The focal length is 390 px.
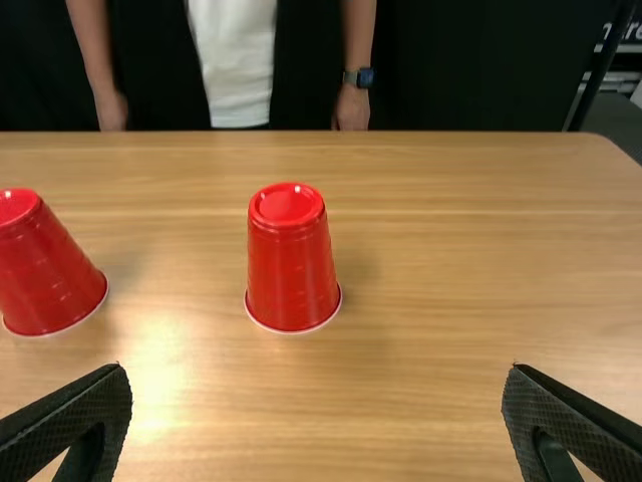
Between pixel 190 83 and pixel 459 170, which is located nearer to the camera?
pixel 459 170

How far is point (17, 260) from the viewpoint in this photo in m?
0.322

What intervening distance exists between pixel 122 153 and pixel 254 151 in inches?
8.47

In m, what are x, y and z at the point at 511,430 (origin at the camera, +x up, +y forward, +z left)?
(-0.044, 0.091, -0.046)

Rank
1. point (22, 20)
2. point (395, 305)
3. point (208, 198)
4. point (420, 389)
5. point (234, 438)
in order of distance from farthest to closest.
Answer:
point (22, 20), point (208, 198), point (395, 305), point (420, 389), point (234, 438)

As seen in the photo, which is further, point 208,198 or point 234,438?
point 208,198

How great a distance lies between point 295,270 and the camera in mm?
322

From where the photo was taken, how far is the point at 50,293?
1.141 ft

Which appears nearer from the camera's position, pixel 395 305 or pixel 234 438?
pixel 234 438

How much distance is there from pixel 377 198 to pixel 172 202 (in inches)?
10.89

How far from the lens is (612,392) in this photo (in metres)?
0.314

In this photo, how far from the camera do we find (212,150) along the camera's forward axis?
63.2cm

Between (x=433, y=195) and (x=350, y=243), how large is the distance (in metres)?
0.155

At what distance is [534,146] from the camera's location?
0.631 m

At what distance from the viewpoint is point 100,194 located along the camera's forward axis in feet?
1.774

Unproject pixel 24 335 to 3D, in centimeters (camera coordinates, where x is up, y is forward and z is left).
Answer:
(-8.7, 36.0, 27.1)

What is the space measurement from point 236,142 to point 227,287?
33.0cm

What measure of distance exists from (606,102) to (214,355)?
225.5 cm

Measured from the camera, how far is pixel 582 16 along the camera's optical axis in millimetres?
817

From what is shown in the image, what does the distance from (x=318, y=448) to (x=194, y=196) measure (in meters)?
0.370

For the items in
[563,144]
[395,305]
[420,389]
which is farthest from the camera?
[563,144]

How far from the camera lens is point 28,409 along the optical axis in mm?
68

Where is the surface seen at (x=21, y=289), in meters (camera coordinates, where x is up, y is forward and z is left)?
(-0.041, 0.335, 0.255)
